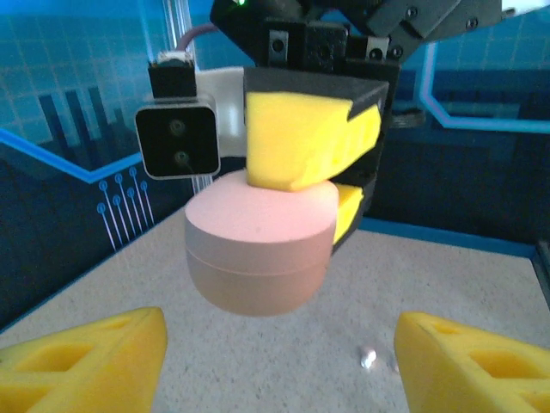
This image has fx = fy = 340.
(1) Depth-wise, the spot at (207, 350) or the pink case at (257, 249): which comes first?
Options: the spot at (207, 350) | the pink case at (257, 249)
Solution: the pink case at (257, 249)
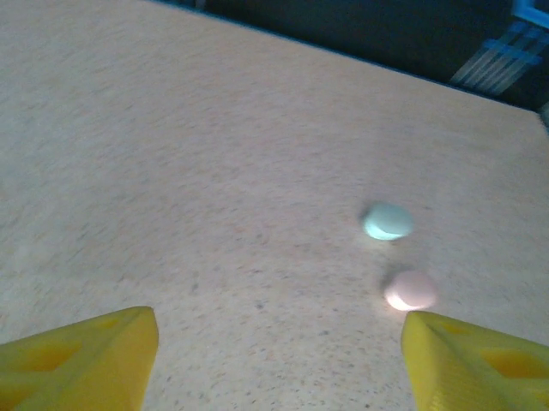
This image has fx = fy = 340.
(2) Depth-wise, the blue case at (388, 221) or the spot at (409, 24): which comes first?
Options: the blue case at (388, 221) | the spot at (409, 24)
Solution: the blue case at (388, 221)
